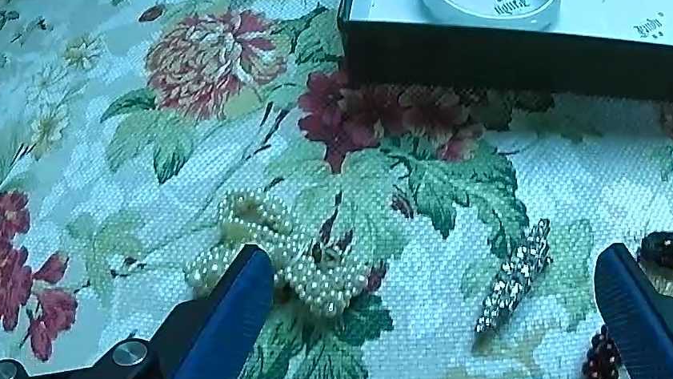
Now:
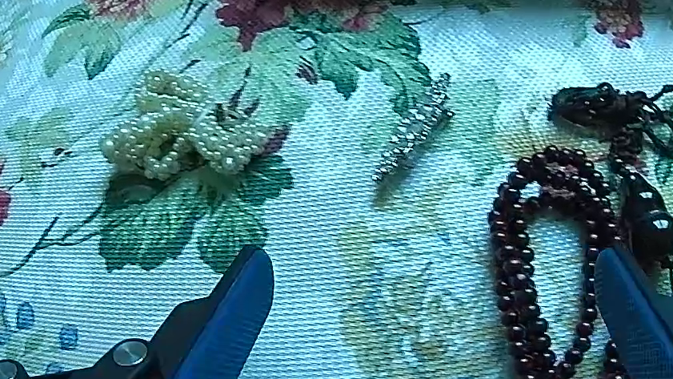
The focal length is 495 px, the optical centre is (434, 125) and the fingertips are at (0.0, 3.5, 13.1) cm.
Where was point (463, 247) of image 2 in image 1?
out of view
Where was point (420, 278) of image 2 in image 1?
out of view
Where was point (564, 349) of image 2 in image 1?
out of view
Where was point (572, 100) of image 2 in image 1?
[662, 246]
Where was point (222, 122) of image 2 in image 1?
[320, 264]
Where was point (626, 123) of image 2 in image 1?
out of view
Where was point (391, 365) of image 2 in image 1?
out of view
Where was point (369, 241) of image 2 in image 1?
out of view
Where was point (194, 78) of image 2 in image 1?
[280, 202]
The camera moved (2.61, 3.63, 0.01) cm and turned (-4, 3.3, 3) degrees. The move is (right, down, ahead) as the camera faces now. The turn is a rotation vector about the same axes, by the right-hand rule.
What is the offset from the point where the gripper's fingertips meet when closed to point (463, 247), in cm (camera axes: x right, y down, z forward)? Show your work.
Same point in image 1: out of view, so can't triangulate
Depth by eye ≈ 14.6 cm
Right of the camera = (x − centre x) × depth ÷ focal length = (463 − 434) × 14.6 ÷ 495 = 0.9 cm
Down from the camera = (y − centre y) × depth ÷ focal length = (247 − 125) × 14.6 ÷ 495 = 3.6 cm
Offset = (right, down, depth) − fingertips = (0.9, 3.6, 14.6) − (0.0, 3.5, 13.1) = (0.9, 0.1, 1.5) cm
Would the fingertips close on that exact spot? maybe
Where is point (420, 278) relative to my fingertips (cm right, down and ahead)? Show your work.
Same point in image 1: out of view, so can't triangulate
Depth by eye ≈ 14.0 cm
Right of the camera ≈ -0.4 cm
Down from the camera ≈ 4.5 cm
Offset = (right, down, depth) − fingertips = (-0.4, 4.5, 14.0) − (0.0, 3.5, 13.1) = (-0.4, 1.0, 0.9) cm
Would the fingertips close on that exact spot? maybe
